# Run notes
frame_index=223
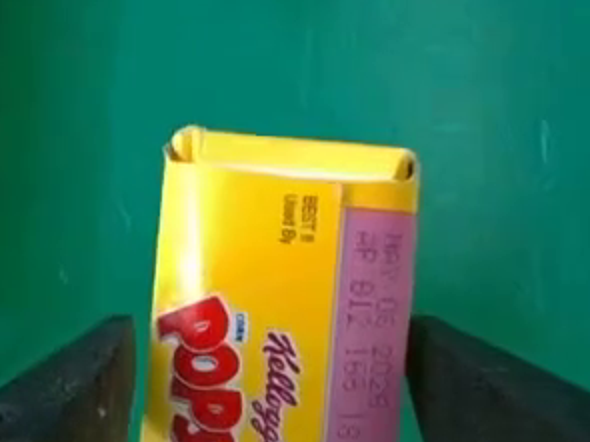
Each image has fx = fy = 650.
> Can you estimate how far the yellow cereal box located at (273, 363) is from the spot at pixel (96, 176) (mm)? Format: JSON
{"answer_mm": 151}
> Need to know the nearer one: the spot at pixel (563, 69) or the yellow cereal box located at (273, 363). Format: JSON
{"answer": "yellow cereal box located at (273, 363)"}
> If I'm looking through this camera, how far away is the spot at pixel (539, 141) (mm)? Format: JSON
{"answer_mm": 220}
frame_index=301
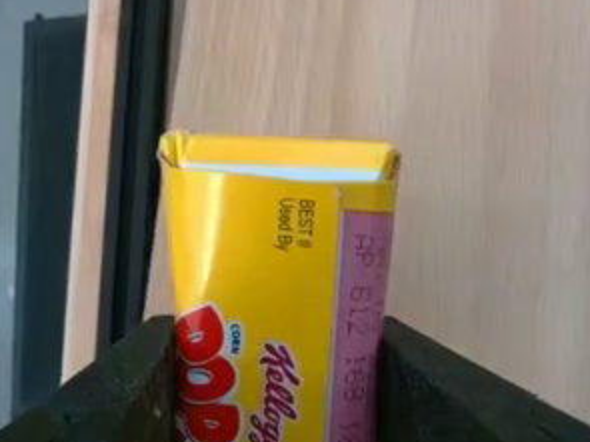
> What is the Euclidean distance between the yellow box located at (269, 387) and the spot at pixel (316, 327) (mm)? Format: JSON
{"answer_mm": 11}
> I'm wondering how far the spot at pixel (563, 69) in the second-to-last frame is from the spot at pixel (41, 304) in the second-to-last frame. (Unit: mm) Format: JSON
{"answer_mm": 195}
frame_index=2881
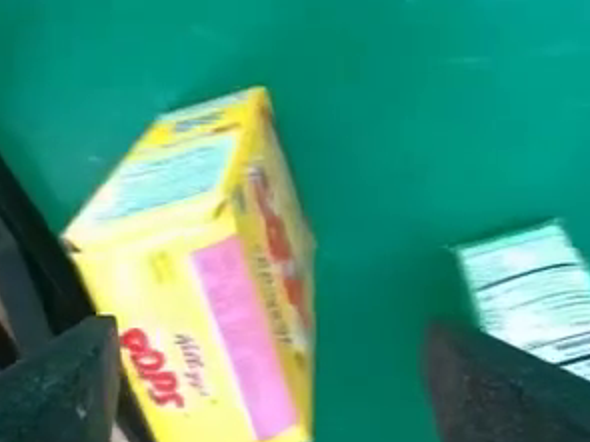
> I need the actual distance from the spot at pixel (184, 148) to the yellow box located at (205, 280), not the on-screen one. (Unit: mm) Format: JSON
{"answer_mm": 65}
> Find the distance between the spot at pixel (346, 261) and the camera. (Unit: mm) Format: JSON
{"answer_mm": 293}
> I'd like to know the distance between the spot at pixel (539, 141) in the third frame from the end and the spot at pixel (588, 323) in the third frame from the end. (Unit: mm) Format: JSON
{"answer_mm": 61}
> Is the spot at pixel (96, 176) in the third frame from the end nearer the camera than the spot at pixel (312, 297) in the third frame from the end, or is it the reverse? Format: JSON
{"answer": "spot at pixel (312, 297) in the third frame from the end"}
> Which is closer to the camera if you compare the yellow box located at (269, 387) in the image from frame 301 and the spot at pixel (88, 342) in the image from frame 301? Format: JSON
{"answer": "yellow box located at (269, 387) in the image from frame 301"}
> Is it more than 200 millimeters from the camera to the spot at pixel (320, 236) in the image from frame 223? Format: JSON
{"answer": false}
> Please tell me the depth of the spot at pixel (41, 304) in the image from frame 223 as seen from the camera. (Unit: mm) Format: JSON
{"answer_mm": 228}
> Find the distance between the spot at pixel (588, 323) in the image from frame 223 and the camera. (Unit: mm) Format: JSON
{"answer_mm": 220}
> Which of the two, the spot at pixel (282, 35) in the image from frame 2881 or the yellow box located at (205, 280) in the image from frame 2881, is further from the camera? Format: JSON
{"answer": "spot at pixel (282, 35) in the image from frame 2881"}
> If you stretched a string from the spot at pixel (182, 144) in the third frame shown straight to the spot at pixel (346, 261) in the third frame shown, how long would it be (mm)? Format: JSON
{"answer_mm": 108}
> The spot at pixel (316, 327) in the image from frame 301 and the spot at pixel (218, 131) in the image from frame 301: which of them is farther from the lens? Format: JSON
{"answer": "spot at pixel (218, 131) in the image from frame 301"}
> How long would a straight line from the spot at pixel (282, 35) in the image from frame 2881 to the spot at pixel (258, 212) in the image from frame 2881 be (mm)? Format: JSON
{"answer_mm": 96}
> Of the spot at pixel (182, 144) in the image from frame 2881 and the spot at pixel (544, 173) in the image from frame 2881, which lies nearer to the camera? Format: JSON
{"answer": "spot at pixel (182, 144) in the image from frame 2881"}
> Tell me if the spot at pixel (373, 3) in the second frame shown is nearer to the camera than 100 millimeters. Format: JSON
{"answer": false}
